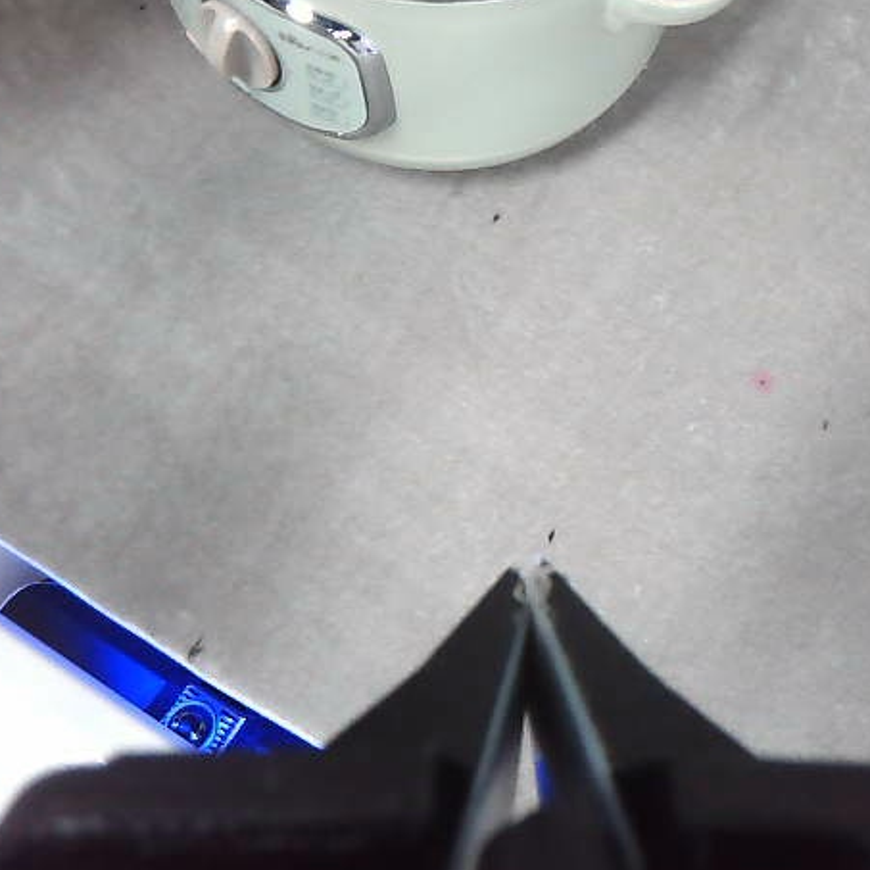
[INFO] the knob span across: 2.4 centimetres.
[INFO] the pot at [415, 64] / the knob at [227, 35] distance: 7.4 centimetres.
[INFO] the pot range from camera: 34.7 centimetres.
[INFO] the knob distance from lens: 34.4 centimetres.
